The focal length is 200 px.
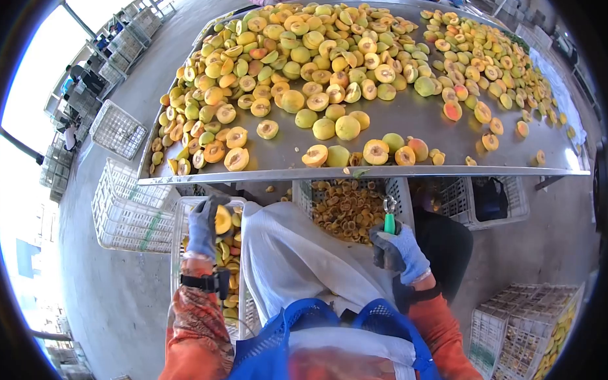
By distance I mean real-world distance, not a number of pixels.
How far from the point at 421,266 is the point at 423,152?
27.6cm

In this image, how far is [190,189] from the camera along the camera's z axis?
1.046m

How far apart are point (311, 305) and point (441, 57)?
0.925 meters

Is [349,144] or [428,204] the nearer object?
[349,144]

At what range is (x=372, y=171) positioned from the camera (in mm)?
400

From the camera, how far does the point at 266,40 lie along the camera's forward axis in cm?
52.1

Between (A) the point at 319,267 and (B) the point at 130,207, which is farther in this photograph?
(B) the point at 130,207

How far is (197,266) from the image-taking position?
310mm

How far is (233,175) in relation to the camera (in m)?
0.468

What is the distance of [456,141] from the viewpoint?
0.431m

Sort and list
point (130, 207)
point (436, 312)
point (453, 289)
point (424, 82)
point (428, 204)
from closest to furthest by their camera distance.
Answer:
point (436, 312)
point (453, 289)
point (424, 82)
point (130, 207)
point (428, 204)

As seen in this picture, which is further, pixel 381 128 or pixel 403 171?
pixel 381 128

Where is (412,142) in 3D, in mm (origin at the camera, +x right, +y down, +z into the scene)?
(266, -114, 431)

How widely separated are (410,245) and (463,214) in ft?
1.517

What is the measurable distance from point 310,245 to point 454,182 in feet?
2.077

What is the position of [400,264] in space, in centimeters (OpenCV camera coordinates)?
(17.1, 13.2, 31.0)

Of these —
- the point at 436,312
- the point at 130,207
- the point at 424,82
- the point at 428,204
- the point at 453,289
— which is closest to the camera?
the point at 436,312

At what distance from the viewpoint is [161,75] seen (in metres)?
1.811

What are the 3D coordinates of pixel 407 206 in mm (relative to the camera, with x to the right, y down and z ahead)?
(309, 50, 546)

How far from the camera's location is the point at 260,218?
0.449 m

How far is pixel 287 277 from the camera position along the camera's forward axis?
1.343ft

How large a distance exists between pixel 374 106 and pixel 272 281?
0.525 metres

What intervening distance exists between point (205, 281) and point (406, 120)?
0.610 meters
